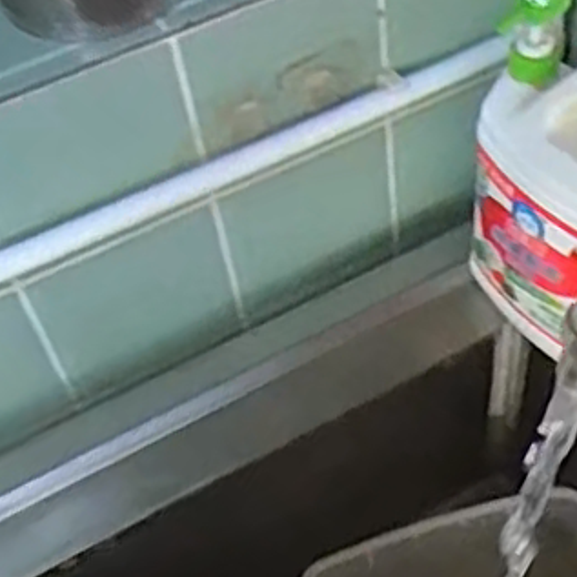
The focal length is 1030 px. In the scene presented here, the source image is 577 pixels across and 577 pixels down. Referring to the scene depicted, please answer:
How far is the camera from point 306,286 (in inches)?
32.46

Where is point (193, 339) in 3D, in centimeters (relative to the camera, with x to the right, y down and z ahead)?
(-7.3, 3.9, 80.3)

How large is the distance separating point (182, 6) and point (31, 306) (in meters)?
0.231

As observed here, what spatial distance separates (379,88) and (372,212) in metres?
0.123

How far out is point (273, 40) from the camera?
0.629 m

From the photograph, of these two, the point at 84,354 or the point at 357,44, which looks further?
the point at 84,354

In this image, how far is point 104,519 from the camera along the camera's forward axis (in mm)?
721

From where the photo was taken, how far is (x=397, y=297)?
78.9cm

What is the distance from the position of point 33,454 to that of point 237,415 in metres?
0.146

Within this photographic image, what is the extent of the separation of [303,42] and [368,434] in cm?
31.2

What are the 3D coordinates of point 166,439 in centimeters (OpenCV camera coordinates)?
(-8.8, 10.8, 75.6)

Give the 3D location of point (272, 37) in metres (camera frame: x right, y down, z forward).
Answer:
(-0.010, -0.155, 0.627)

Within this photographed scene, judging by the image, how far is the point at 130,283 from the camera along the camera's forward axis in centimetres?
73.5

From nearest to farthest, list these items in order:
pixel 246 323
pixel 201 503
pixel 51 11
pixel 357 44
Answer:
pixel 51 11 → pixel 357 44 → pixel 201 503 → pixel 246 323

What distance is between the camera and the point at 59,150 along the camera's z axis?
668mm

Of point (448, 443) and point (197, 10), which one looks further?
point (448, 443)

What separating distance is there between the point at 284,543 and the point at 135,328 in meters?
0.213

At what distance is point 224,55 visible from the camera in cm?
61.8

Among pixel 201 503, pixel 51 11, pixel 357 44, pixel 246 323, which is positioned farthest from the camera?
pixel 246 323

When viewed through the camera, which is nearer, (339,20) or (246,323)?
(339,20)

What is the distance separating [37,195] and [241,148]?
137 mm

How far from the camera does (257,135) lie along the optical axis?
68.2 centimetres

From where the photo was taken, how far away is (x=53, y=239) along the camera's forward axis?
0.673 meters
